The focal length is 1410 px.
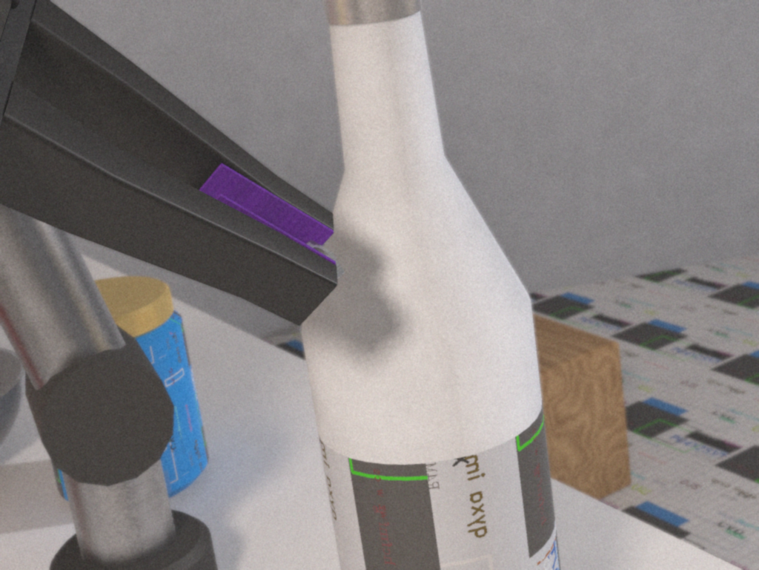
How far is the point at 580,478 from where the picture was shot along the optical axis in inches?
92.24

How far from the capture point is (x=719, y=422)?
8.519 feet

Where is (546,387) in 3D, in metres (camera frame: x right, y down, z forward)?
(0.268, 0.165, 2.261)

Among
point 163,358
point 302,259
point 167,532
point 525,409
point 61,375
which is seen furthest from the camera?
point 163,358

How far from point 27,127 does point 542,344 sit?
82.05 inches

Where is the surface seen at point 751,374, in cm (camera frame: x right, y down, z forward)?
(73.4, 17.6, 277.8)

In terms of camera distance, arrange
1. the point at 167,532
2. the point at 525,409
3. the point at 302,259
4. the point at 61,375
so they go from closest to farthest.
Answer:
the point at 302,259
the point at 525,409
the point at 61,375
the point at 167,532

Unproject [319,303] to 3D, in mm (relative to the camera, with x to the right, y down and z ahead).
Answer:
(-16, 5, 364)

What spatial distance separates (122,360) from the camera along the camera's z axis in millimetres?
607

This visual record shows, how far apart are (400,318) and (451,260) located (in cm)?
2.4

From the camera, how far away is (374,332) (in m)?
0.431

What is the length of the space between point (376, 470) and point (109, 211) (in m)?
0.151

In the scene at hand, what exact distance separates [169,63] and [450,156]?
675mm

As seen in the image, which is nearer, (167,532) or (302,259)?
(302,259)

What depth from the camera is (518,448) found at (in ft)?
1.477

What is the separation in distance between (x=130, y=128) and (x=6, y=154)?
53 mm

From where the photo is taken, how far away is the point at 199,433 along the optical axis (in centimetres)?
79.4

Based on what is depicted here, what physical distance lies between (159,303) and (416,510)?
1.136ft

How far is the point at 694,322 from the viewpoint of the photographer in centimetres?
307.6

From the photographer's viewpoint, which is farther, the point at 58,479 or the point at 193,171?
the point at 58,479

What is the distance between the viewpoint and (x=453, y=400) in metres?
0.434

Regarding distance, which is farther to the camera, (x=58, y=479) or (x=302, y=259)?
(x=58, y=479)

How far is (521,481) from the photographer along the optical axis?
1.488 ft
